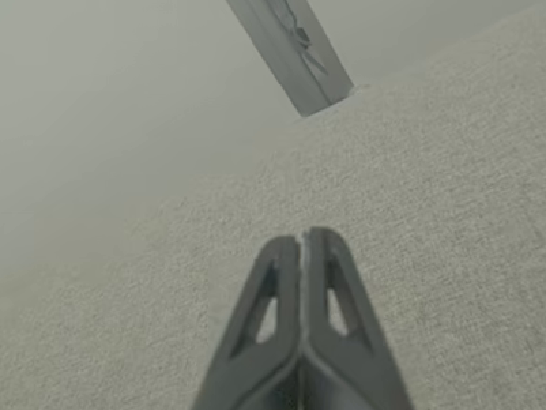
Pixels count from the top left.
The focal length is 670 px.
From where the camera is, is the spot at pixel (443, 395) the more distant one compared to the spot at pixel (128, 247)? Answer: no
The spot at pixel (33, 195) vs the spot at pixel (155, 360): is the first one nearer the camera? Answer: no
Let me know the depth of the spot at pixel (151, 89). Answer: approximately 746 mm
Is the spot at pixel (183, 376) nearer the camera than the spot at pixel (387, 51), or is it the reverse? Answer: the spot at pixel (183, 376)
